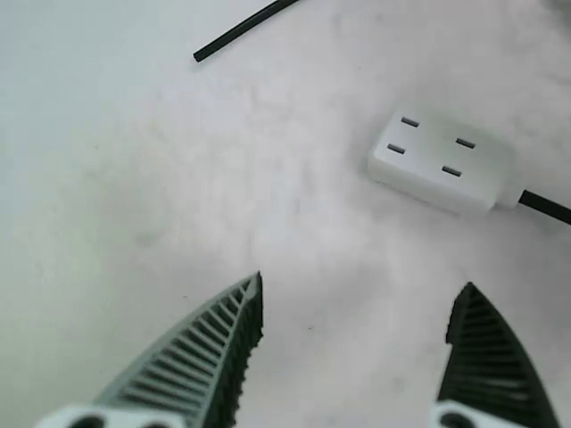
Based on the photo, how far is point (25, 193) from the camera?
0.709 ft

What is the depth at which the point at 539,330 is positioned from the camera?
0.470 ft

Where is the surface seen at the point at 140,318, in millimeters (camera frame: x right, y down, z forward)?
(-65, 47, 182)

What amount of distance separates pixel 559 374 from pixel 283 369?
0.323ft

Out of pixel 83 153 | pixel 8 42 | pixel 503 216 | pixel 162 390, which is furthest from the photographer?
pixel 8 42

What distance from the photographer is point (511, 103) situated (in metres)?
0.165

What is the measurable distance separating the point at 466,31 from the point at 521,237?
0.093 meters

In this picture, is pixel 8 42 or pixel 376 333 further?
pixel 8 42

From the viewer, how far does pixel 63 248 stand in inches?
7.93

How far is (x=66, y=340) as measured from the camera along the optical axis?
188 mm

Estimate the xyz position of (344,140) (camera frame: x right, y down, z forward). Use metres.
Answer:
(0.026, -0.033, 0.179)

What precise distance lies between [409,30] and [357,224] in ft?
0.306

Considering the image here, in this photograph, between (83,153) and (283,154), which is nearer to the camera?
(283,154)

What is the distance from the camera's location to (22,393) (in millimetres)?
188

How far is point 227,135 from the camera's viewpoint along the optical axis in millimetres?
194

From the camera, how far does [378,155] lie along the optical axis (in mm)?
170

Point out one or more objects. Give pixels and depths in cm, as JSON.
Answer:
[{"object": "white outlet block", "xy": [442, 162], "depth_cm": 16.4}]

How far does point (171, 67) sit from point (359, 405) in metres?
0.183
